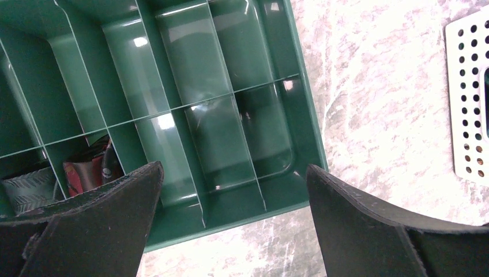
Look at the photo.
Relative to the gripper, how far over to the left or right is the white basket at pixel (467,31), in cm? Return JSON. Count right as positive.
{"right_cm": 25.7}

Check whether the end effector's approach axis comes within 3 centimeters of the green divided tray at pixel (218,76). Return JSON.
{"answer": false}

